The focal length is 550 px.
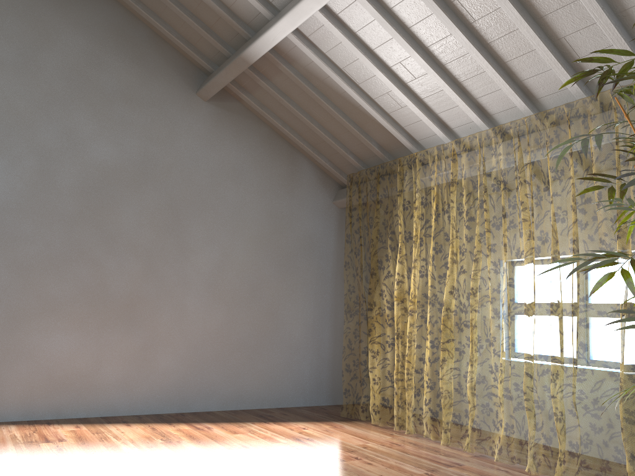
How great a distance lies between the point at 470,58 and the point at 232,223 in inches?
116

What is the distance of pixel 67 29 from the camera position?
5.14 metres

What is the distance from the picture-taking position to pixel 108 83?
17.4 ft

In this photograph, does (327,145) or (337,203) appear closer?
(327,145)

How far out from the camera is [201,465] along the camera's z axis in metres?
3.54

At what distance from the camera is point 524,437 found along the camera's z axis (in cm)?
1163

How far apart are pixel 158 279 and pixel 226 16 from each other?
2531mm

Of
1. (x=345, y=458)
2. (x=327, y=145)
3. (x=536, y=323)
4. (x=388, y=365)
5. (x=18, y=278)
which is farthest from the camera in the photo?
(x=388, y=365)

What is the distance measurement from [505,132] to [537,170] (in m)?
1.15

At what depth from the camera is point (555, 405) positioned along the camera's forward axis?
52.8 feet

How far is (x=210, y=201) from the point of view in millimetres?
5751

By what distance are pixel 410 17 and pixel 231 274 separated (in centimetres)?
311

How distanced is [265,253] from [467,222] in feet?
28.3

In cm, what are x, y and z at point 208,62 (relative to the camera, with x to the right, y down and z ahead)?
(-111, -178, 559)

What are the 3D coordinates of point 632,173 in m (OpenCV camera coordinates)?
(1.11, -0.23, 1.94)

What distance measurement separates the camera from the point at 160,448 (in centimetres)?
393

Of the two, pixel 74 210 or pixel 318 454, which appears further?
pixel 74 210

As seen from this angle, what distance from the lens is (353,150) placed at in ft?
19.4

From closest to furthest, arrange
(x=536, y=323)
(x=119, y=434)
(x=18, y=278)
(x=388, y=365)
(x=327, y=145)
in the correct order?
(x=119, y=434)
(x=18, y=278)
(x=327, y=145)
(x=536, y=323)
(x=388, y=365)

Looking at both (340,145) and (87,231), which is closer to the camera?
(87,231)

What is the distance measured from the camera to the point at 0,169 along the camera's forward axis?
4726 millimetres

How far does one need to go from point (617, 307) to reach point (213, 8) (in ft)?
27.9

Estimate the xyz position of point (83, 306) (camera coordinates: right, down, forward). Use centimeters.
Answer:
(-212, 62, 498)
